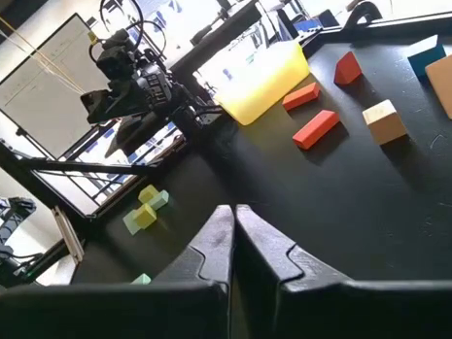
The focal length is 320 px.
Prompt: In a Ken Burns effect going from the blue cube at <427, 51> to the orange block at <326, 119>, does the view drift left or right?
Response: left

Prompt: If the gripper must move away from the orange block at <326, 119>, should it shift right or left in this view?
Response: left

Prompt: If the camera were level and pointing due north, would the blue cube at <427, 51> be toward the east or west?
Response: east

